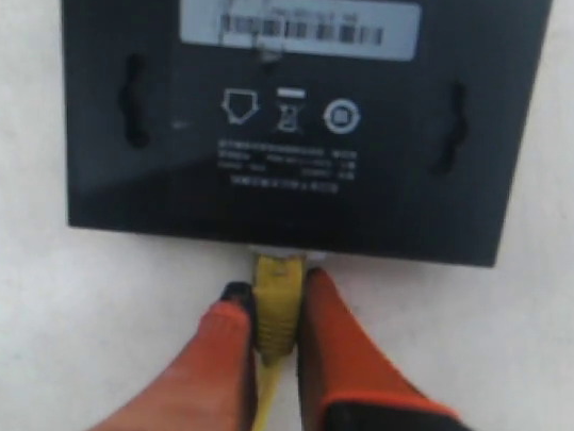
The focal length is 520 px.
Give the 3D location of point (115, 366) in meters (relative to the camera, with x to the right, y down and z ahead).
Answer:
(-0.044, 0.038, 0.137)

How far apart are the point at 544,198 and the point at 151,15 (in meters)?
0.101

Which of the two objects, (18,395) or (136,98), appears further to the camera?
(18,395)

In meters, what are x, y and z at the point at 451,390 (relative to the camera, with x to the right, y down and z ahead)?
(0.044, 0.047, 0.147)

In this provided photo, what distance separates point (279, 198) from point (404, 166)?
0.023m

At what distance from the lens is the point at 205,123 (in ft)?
0.291

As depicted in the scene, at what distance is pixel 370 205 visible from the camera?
95 mm

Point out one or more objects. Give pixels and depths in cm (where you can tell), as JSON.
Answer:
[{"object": "black network box", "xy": [295, 150], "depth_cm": 9.1}, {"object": "yellow ethernet cable", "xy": [276, 319]}]

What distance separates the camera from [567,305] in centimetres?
13.9

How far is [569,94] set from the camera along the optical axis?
0.413 feet

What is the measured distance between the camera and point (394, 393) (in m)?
0.077

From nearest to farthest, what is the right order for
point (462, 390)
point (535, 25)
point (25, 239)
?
point (535, 25)
point (25, 239)
point (462, 390)

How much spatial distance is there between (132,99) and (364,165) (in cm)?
4.2

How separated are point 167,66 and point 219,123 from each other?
0.013m

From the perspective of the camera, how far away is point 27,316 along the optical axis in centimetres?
13.1

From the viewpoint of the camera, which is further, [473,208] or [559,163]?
[559,163]

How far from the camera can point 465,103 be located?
0.093 m

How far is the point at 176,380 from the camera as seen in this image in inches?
3.09
